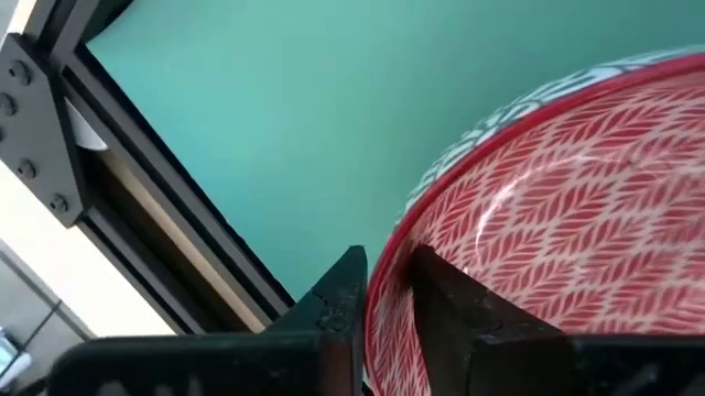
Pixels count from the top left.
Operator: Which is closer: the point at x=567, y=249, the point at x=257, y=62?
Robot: point at x=567, y=249
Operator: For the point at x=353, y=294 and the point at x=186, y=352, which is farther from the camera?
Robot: point at x=353, y=294
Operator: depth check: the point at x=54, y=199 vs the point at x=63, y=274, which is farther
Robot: point at x=63, y=274
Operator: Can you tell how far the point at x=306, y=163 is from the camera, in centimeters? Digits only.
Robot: 14.5
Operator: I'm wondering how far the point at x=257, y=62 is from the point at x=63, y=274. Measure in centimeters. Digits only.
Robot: 20.5
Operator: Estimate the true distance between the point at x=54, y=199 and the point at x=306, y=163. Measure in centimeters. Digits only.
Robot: 11.7
